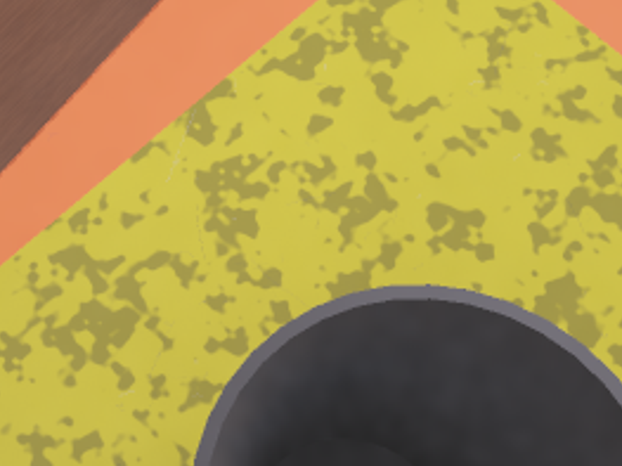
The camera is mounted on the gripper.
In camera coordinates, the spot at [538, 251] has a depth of 29.8 cm.
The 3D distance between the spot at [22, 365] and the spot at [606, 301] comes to 17.9 cm.
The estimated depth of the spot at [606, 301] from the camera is 29.4 cm.
